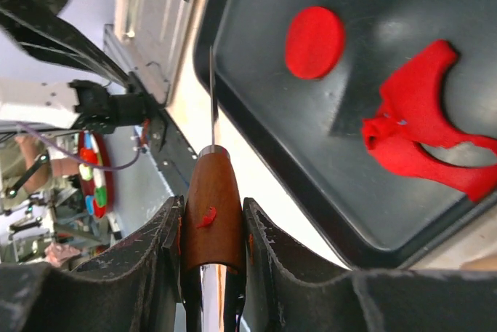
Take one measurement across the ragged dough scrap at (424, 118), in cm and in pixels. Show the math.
True size ~ 9.8 cm
Opposite edges: (391, 75), (483, 196)
Size in the image = sqrt((483 - 391)**2 + (196 - 75)**2) = 152 px
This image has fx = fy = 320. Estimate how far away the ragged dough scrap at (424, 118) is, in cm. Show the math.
Distance from the camera = focal length * true size / size in the image = 320 * 9.8 / 152 = 20.6 cm
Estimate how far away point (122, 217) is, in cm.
91.1
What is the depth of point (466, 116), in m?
0.197
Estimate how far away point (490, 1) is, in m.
0.180
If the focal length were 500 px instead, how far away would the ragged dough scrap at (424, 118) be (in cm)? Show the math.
Distance from the camera = focal length * true size / size in the image = 500 * 9.8 / 152 = 32.2 cm
